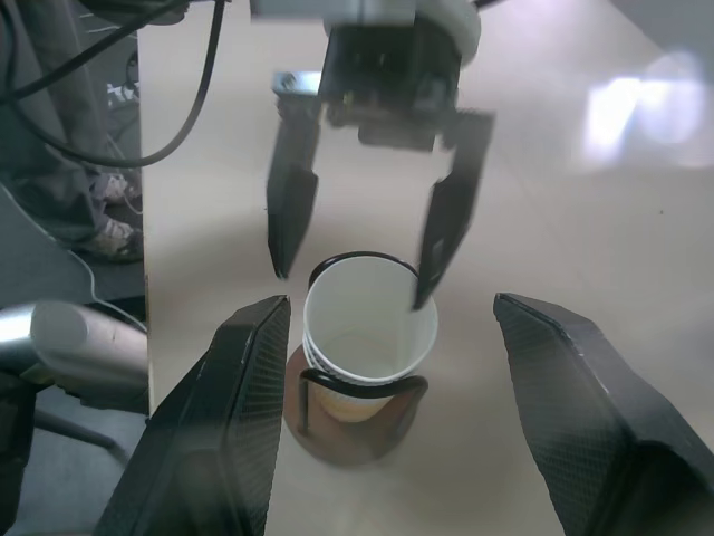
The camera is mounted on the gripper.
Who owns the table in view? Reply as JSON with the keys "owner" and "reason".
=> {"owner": null, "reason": "I can't tell who owns the table from a photo."}
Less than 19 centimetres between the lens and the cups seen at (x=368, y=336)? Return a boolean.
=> false
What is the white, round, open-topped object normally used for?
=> Holding drinks.
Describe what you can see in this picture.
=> Between my dark gripper fingers, a white cup sits in a brown-based holder on a pale table, with another robot gripper above it and part of a person's legs and shoes at the left.
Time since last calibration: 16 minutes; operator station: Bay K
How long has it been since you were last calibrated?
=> It has been 16 minutes since my last calibration.
